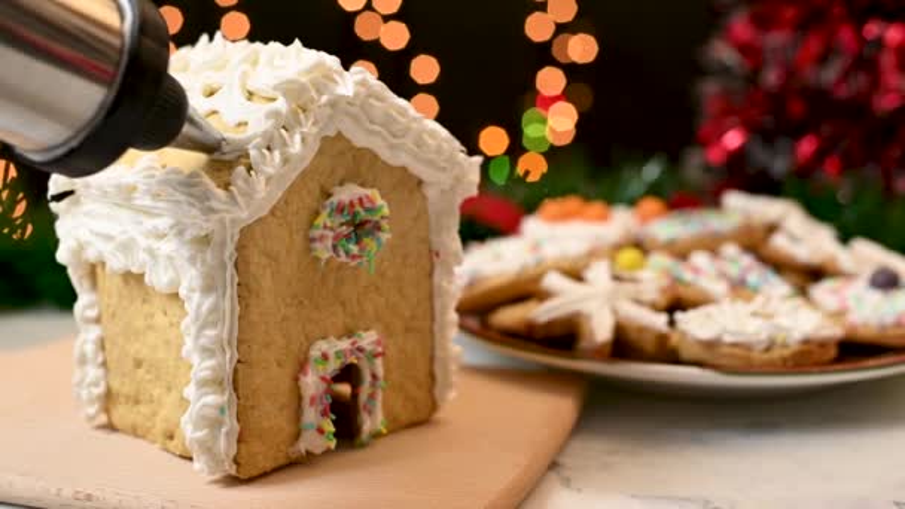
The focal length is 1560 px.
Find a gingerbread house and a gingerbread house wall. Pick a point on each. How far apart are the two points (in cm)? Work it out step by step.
Gingerbread house: at (268, 265), depth ≈ 52.9 cm
Gingerbread house wall: at (329, 302), depth ≈ 55.8 cm
Gap in the image plane ≈ 2.3 cm
Depth gap = 55.8 − 52.9 = 2.9 cm
Total distance = √(gap in the image plane² + depth gap²) = √(2.3² + 2.9²) = 3.7 cm
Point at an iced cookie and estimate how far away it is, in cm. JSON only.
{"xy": [756, 334], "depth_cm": 62.7}
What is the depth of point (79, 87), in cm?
44.4
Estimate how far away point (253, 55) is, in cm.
55.3
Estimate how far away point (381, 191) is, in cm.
57.3
